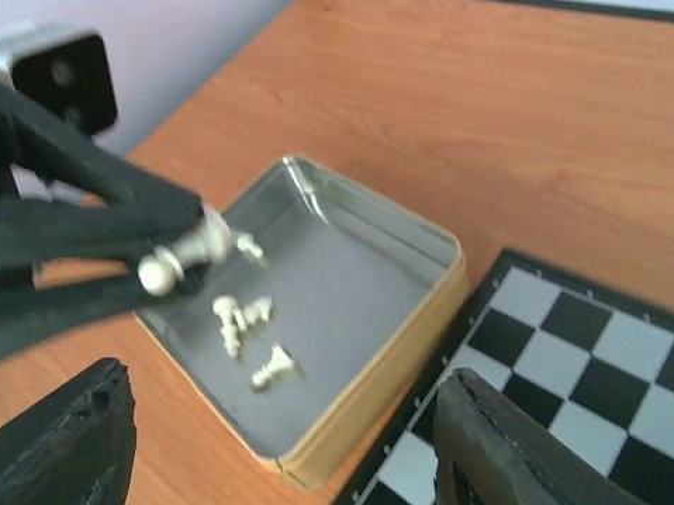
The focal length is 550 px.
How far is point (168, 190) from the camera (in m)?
0.140
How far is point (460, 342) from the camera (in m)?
0.348
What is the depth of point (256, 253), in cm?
46.3
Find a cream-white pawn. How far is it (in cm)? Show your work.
Location: (280, 363)
Endpoints: (253, 388), (288, 353)
Size in pixels = sqrt((288 - 253)^2 + (388 - 353)^2) = 49 px
Physical size: about 3.5 cm
Depth = focal length * physical size / size in pixels = 550 * 3.5 / 49 = 39.3 cm
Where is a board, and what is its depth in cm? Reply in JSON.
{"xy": [625, 379], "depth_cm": 30.2}
